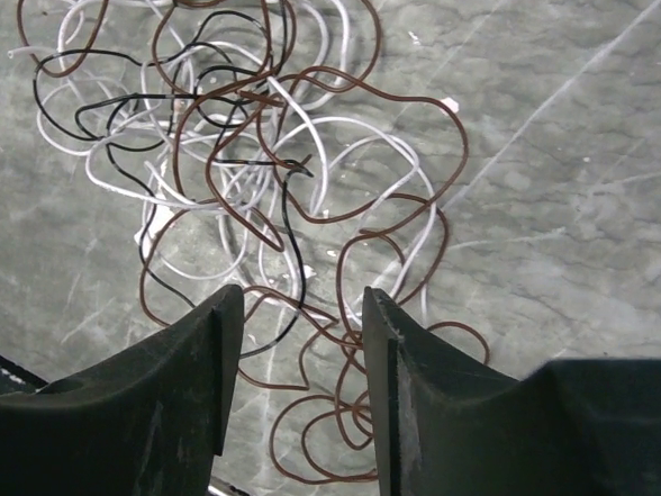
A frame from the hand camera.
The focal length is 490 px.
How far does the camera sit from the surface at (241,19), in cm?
20.8 centimeters
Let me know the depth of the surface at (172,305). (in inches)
9.9 inches
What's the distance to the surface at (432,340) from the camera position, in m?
0.099 meters
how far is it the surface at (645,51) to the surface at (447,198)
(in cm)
8.6 centimeters
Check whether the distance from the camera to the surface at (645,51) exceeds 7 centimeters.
yes
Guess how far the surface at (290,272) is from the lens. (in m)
0.229 meters
